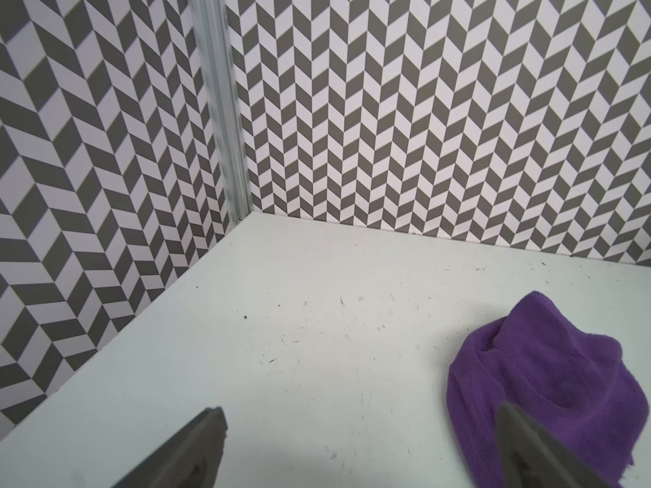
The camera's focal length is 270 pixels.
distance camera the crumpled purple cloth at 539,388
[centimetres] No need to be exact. 22
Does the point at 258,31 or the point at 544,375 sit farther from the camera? point at 258,31
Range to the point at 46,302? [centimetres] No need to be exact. 25
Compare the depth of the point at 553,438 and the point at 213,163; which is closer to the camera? point at 553,438
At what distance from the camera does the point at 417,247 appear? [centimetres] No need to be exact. 42
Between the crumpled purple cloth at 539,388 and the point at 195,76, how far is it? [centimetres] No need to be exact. 52
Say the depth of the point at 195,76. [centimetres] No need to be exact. 39
